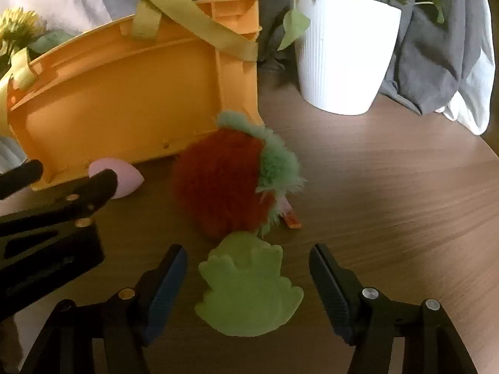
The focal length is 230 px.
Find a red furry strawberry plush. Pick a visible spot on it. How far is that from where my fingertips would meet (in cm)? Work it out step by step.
Where the fingertips would meet: at (249, 249), depth ≈ 12.9 cm
Red furry strawberry plush: at (221, 183), depth ≈ 13.2 cm
Ahead = object depth - fingertip depth = 13.2 - 12.9 = 0.3 cm
Right of the fingertips ≈ -1.6 cm
Down from the fingertips ≈ -3.8 cm
Distance = sqrt(ahead^2 + right^2 + down^2) = sqrt(0.3^2 + (-1.6)^2 + (-3.8)^2) = 4.1 cm
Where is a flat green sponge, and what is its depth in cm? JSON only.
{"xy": [250, 295], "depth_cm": 10.0}
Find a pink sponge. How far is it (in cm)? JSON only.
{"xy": [130, 178], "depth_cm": 18.3}
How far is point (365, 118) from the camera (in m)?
0.271
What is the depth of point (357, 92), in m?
0.246
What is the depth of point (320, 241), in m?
0.159
